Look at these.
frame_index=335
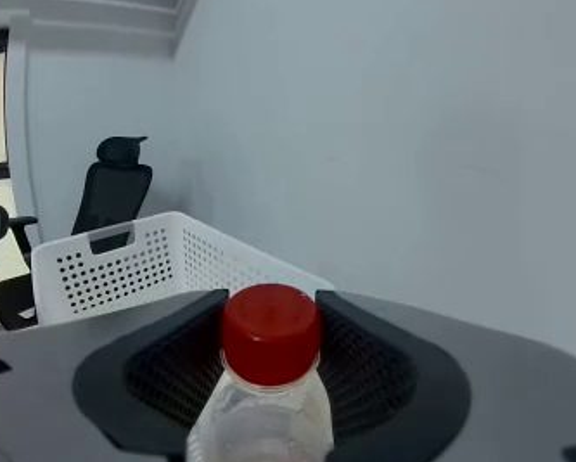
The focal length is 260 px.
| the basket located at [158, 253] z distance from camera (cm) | 46.5 |
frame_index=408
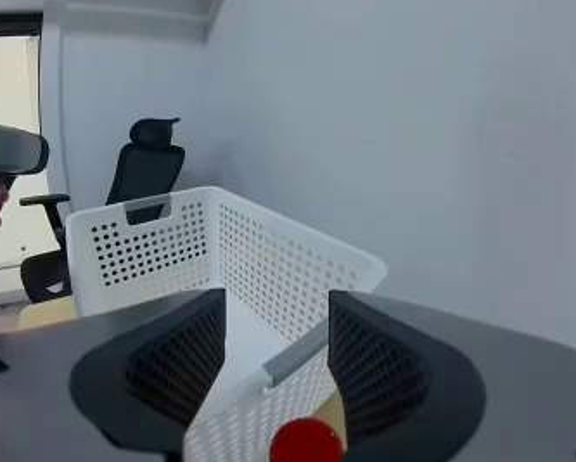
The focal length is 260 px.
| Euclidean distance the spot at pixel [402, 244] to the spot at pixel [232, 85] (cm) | 114.9 |
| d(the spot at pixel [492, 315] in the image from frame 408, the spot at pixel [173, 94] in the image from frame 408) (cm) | 187.1 |
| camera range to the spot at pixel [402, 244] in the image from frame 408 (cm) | 79.7 |
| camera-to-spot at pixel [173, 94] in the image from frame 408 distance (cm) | 142.4 |
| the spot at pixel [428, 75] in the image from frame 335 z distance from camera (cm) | 53.7 |
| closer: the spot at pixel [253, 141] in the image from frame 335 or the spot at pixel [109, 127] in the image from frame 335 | spot at pixel [253, 141] in the image from frame 335 |
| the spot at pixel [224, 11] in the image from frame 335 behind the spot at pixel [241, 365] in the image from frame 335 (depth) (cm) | 85.0 |
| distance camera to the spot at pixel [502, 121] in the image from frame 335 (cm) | 46.9 |
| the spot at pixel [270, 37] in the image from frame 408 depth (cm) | 94.0 |
